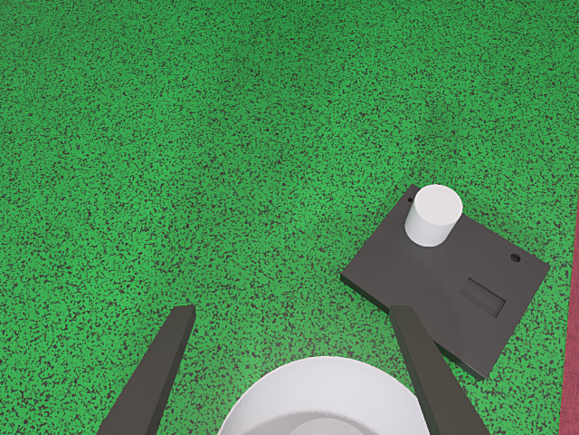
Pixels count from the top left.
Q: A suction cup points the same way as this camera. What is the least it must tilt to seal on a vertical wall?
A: 62 deg
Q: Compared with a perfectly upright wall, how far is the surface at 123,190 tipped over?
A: 90 deg
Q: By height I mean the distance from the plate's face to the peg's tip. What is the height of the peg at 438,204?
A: 2 inches
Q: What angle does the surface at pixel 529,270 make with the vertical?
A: 90 deg
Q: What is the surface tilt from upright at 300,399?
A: 33 deg
